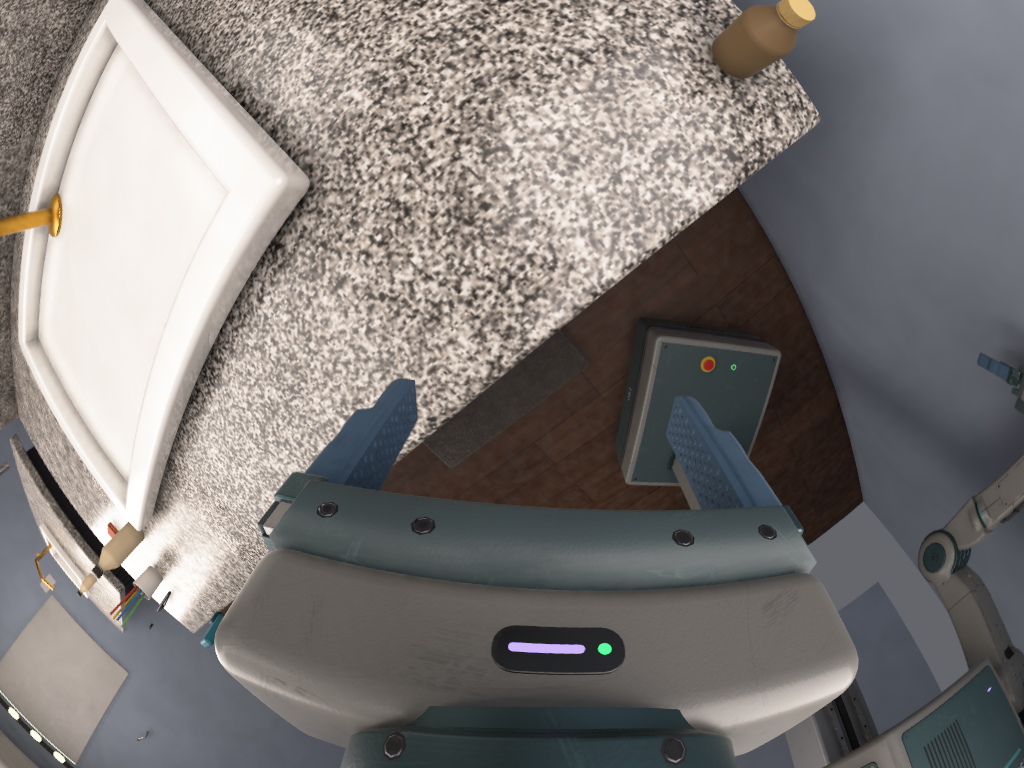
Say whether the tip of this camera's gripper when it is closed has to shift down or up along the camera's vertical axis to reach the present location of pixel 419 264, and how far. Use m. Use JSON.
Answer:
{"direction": "up", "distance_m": 0.126}

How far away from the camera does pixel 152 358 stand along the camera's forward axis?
1.334 feet

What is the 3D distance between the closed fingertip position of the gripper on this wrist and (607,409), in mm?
1275

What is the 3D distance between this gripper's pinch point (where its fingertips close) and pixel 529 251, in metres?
0.224

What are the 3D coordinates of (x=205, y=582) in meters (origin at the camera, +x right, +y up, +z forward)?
(-0.779, -0.505, 0.673)

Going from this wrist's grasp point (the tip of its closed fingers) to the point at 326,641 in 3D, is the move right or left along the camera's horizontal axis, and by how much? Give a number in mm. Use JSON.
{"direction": "left", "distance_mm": 41}

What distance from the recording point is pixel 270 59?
0.862 feet

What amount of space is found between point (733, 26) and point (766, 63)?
4.4 cm

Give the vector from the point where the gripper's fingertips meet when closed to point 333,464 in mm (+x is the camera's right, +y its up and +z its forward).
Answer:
(-66, -13, -60)

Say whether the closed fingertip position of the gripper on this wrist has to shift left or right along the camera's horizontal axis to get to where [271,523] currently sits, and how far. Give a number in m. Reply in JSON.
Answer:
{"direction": "left", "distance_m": 0.071}

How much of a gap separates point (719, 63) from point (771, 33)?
3.40 inches

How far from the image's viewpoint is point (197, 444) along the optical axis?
47.9cm

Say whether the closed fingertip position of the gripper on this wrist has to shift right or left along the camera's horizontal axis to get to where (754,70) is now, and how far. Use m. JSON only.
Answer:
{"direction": "right", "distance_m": 0.209}

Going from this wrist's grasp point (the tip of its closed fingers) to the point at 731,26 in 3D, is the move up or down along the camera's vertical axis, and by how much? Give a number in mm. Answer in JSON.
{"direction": "up", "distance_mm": 322}

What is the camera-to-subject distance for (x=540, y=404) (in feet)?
4.598

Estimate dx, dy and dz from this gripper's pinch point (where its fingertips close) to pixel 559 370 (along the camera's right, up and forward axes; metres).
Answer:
(0.150, 0.057, 1.164)

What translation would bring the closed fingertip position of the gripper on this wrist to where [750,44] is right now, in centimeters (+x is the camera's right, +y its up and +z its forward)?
(18.3, 29.1, 2.4)

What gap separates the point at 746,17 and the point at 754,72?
7.0cm

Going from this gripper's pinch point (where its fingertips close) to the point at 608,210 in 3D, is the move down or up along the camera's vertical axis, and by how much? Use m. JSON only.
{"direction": "up", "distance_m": 0.169}

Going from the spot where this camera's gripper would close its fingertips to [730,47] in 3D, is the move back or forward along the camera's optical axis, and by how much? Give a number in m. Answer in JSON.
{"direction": "forward", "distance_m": 0.048}
